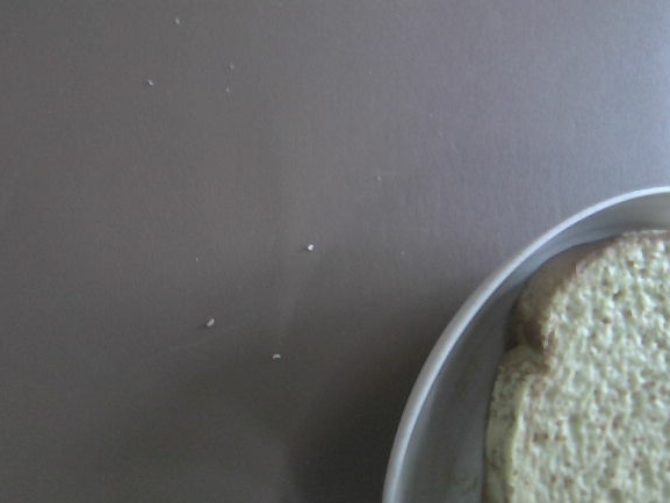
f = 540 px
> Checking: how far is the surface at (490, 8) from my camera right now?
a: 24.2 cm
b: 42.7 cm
a
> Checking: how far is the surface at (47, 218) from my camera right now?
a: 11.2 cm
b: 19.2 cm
b
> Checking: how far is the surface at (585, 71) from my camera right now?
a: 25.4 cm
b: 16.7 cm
a
